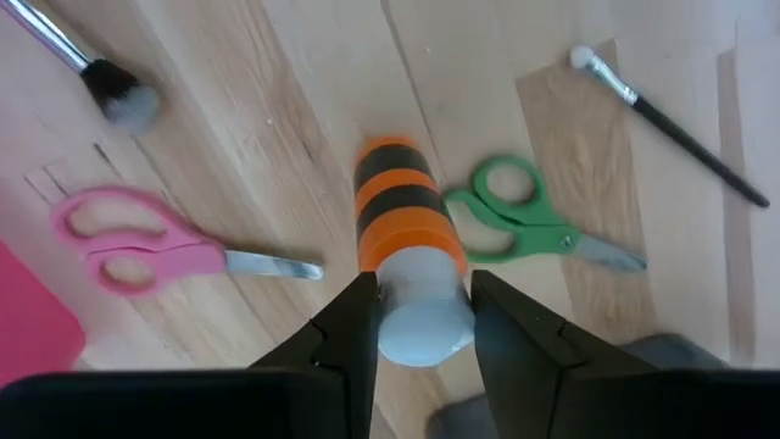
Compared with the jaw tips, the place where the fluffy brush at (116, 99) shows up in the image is higher.
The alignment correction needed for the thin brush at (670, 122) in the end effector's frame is 12.2 centimetres to the right and 3.7 centimetres up.
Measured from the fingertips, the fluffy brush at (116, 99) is 13.9 centimetres away.
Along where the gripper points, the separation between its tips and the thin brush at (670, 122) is 9.5 centimetres.
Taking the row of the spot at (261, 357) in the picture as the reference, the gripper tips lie above it.
